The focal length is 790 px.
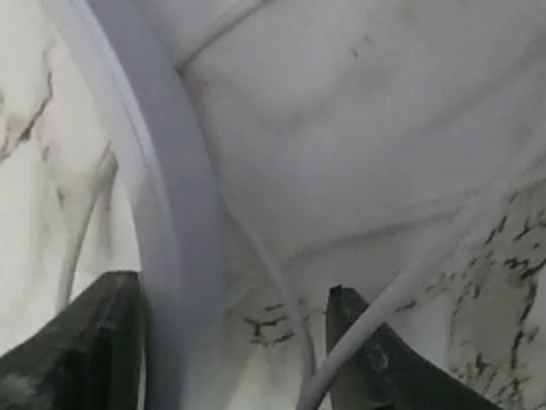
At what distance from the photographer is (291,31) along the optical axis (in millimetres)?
152

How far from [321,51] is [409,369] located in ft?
0.238

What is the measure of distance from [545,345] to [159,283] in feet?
0.240

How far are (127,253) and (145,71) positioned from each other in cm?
4.4

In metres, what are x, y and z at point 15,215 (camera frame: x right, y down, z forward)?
(-0.058, 0.002, 0.177)

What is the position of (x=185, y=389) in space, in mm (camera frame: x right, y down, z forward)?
(-16, 33, 142)

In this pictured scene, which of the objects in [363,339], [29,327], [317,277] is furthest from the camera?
[29,327]

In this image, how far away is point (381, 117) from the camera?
15.0 centimetres

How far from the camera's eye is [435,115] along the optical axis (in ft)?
0.482

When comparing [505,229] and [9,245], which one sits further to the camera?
[9,245]

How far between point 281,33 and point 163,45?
24mm

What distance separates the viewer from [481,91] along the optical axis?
0.472 feet

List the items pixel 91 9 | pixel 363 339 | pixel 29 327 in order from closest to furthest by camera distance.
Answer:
1. pixel 363 339
2. pixel 91 9
3. pixel 29 327

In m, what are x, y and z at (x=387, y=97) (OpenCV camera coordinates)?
(0.022, -0.020, 0.149)

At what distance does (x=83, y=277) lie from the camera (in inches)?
6.83

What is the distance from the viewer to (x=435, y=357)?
154 millimetres

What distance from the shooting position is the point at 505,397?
0.496 feet

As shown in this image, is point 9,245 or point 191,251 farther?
point 9,245

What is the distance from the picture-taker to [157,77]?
148 mm

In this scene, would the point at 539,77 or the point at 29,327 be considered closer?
the point at 539,77

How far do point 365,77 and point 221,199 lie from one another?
3.8cm

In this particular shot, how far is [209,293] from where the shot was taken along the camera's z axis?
0.153 metres
